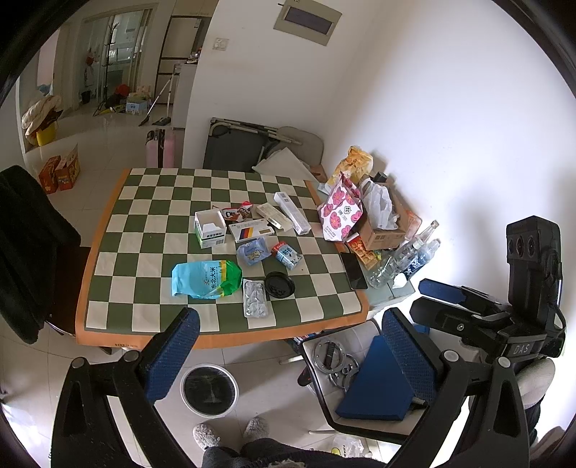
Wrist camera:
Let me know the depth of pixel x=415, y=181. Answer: 0.850 metres
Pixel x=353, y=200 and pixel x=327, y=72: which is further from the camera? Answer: pixel x=327, y=72
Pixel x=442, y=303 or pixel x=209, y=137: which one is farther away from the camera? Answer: pixel x=209, y=137
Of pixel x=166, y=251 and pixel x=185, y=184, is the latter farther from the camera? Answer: yep
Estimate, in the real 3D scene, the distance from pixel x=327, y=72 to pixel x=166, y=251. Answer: 1.455 metres
